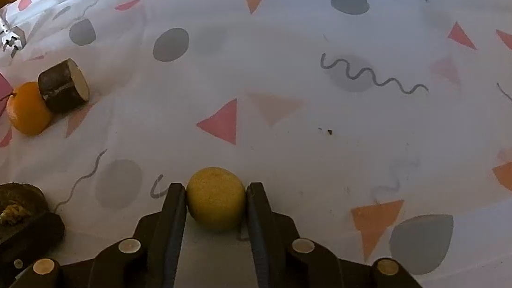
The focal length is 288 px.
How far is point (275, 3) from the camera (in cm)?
20.0
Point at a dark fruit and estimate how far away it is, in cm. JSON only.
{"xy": [10, 207], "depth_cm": 11.9}
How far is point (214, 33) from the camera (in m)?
0.203
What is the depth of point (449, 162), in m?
0.104
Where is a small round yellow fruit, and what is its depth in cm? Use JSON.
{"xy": [216, 204], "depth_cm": 10.9}
